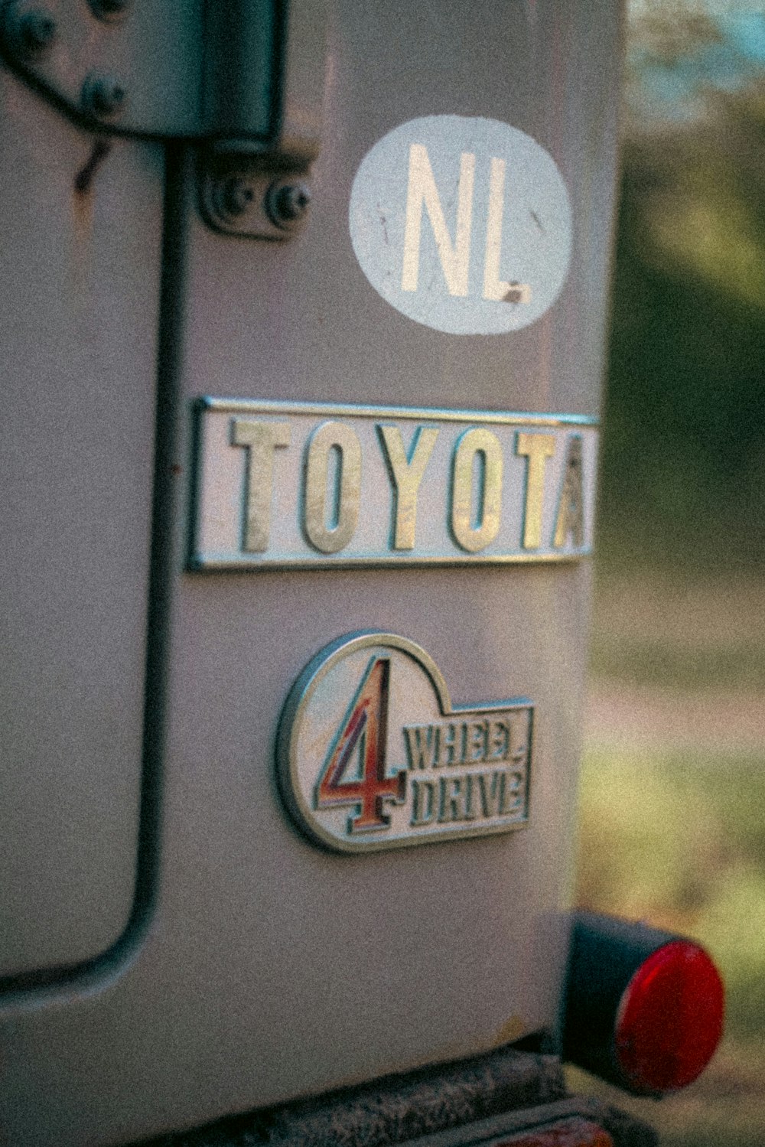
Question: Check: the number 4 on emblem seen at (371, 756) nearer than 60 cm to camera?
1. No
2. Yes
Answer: 1

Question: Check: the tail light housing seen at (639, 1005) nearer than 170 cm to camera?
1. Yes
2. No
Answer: 1

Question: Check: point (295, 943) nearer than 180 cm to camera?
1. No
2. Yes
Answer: 2

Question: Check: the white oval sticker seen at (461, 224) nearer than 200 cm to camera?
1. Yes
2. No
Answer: 1

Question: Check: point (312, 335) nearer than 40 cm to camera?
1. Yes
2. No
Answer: 2

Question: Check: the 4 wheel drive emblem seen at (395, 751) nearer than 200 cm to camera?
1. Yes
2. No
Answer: 1

